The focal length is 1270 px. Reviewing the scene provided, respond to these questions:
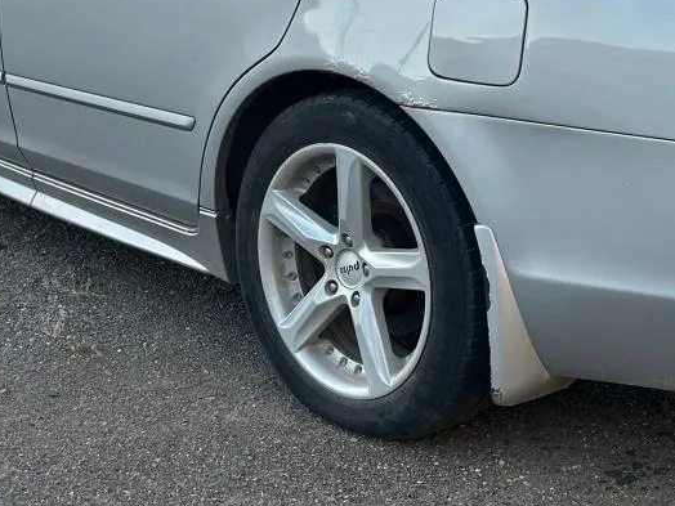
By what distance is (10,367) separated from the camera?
10.1ft

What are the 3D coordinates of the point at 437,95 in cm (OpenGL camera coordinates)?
(18, 28, -227)

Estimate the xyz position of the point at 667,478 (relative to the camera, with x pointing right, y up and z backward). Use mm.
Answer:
(651, -445, -2490)

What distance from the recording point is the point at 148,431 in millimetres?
2764

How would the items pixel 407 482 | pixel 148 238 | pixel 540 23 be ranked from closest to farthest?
pixel 540 23, pixel 407 482, pixel 148 238

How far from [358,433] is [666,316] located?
81cm

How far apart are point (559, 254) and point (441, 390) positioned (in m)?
0.42

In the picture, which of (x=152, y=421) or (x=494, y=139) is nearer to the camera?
(x=494, y=139)

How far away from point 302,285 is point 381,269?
13.7 inches

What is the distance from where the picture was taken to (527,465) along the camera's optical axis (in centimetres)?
256

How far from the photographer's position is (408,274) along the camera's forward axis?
8.14 ft

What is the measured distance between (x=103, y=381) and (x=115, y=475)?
45cm

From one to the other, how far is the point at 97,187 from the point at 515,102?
1398mm

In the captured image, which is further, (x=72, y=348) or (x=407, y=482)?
(x=72, y=348)

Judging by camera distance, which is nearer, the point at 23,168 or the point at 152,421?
the point at 152,421

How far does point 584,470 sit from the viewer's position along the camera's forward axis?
253 cm

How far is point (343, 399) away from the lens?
8.79 feet

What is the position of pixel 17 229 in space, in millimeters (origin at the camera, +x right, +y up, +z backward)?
(-975, 77, -4040)

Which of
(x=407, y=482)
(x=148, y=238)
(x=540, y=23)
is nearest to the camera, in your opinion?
(x=540, y=23)

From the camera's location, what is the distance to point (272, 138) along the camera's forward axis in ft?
8.75

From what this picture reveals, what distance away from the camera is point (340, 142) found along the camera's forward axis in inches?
98.7

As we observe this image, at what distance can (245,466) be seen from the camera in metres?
2.61

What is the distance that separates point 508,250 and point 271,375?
3.10 feet
